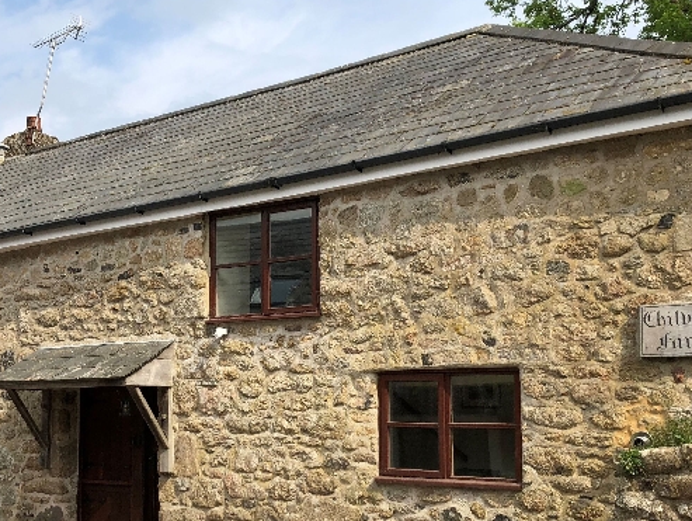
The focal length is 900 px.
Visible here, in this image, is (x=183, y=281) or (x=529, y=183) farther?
(x=183, y=281)

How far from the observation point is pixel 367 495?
26.0 feet

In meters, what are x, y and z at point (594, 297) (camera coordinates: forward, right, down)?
(7.24, 1.94, 0.29)

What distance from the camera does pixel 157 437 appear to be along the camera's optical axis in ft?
29.7

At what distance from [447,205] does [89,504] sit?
17.5 feet

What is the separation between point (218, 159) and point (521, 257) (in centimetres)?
404

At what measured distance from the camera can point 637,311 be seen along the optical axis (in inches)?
277

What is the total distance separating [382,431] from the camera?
8.00 metres

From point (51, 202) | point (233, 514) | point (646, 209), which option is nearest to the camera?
point (646, 209)

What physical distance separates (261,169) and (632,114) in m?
3.68

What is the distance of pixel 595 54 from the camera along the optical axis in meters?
8.59

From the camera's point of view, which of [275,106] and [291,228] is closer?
[291,228]

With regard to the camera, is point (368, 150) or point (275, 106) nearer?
point (368, 150)

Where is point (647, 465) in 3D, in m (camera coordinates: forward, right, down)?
(5.76, 1.89, 1.29)

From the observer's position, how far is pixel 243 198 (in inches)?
350

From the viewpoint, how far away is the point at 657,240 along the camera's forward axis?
7.08 m

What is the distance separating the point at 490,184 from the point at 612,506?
2782 mm

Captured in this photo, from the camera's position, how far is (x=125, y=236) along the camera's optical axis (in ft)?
32.2

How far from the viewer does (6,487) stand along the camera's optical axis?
10289 mm

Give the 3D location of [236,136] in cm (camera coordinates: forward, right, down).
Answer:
(1079, -131, -147)

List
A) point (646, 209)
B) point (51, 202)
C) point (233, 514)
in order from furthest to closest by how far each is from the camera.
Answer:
point (51, 202) > point (233, 514) > point (646, 209)

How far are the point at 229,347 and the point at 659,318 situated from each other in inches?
159

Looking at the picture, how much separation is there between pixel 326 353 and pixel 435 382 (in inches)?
42.9
